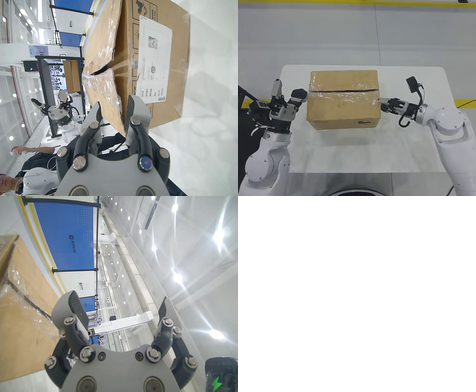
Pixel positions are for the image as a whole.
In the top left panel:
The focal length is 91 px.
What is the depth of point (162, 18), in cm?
13.7
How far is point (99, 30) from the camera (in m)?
0.18
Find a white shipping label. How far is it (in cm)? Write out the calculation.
Pixel: (154, 59)
Edge pixels: (152, 102), (156, 21)
Apparent size = √((156 − 152)² + (102 − 21)²) = 81 px
True size ≈ 13.0 cm
Distance = focal length × true size / apparent size = 91 × 13.0 / 81 = 14.6 cm
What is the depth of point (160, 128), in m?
0.29
